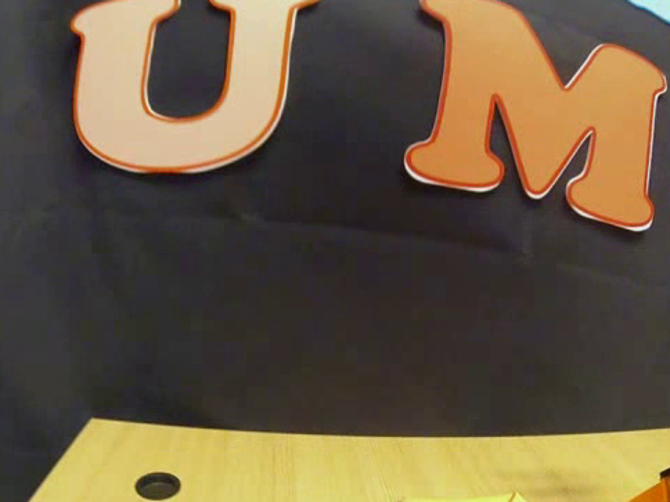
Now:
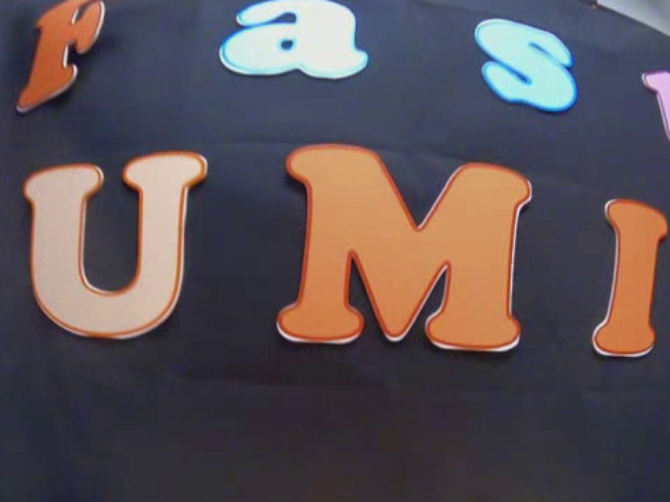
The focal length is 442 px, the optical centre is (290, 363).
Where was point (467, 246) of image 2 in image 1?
[610, 117]
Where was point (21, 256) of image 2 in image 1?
[62, 95]
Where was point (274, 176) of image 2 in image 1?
[404, 11]
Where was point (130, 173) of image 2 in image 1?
out of view
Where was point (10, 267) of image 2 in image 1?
[46, 111]
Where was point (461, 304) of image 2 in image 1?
[603, 174]
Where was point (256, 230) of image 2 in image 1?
[380, 58]
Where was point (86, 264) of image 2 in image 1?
[151, 91]
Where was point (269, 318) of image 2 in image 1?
[393, 155]
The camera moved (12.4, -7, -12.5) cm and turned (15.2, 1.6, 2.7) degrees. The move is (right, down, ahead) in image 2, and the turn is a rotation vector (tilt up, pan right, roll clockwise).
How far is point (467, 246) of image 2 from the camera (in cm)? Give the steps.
Same point in image 1: (610, 117)
Lens distortion: too large to triangulate
Depth by eye ≈ 60.2 cm
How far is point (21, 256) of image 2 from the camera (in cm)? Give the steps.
Same point in image 1: (62, 95)
Lens distortion: too large to triangulate
Depth by eye ≈ 61.2 cm
